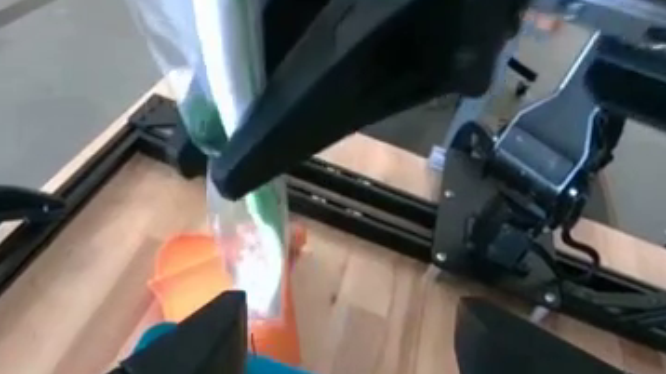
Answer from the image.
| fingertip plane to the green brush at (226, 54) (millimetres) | 33 |
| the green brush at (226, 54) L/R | left |
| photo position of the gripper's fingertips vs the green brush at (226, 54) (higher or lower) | lower |
